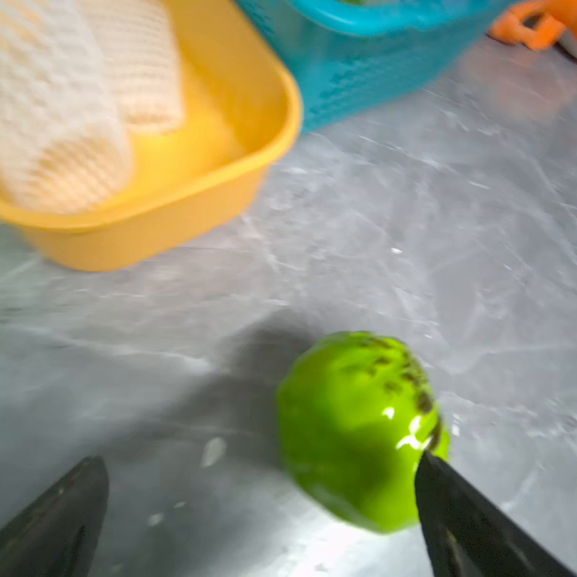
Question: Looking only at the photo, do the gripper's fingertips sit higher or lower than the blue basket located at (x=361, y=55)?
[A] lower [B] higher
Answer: A

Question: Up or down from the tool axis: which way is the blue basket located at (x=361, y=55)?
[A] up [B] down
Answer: A

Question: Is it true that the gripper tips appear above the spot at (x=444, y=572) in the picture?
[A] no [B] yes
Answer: B

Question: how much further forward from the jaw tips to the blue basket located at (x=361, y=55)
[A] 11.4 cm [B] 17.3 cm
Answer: B

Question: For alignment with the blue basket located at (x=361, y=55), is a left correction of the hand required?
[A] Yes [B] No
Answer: B

